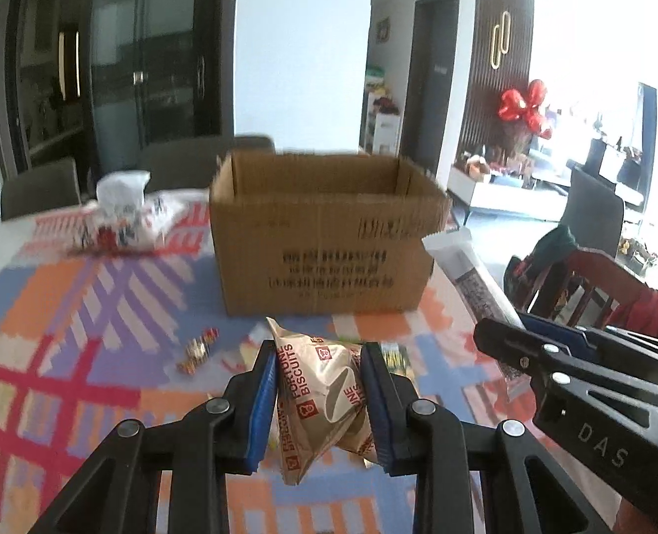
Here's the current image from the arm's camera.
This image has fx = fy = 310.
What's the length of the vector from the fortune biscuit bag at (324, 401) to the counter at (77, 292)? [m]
About 0.435 metres.
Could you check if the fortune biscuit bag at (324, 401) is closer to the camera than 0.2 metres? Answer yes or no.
Yes.
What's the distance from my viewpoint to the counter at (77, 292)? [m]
About 0.332 metres.
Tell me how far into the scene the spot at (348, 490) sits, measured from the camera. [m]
About 0.189 metres.
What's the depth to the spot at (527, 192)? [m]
About 2.140 metres.
